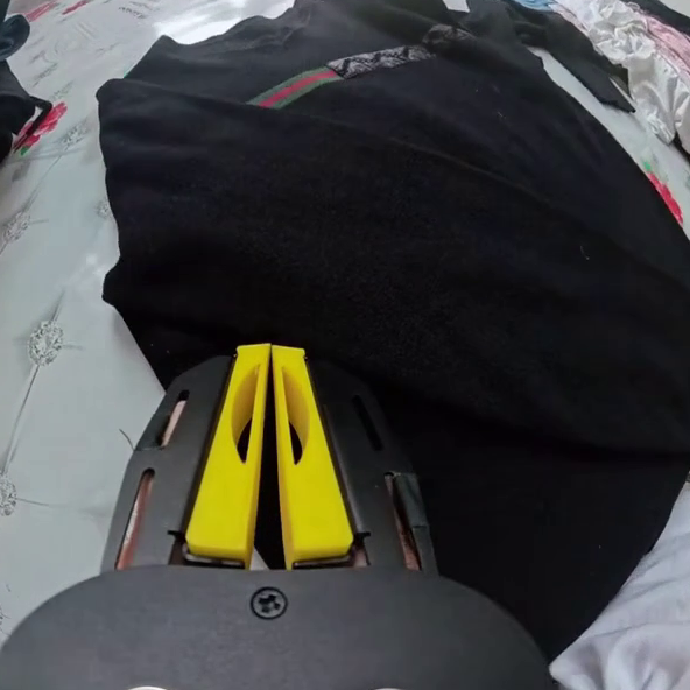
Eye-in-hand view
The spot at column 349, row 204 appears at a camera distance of 0.222 m.
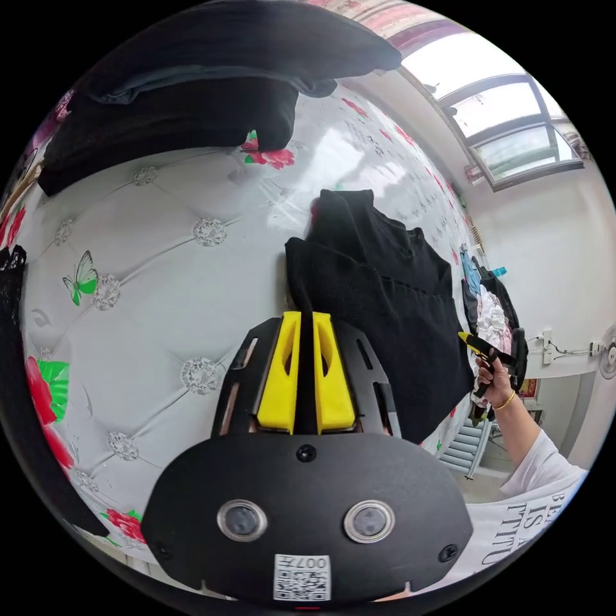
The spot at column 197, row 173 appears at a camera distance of 0.168 m.
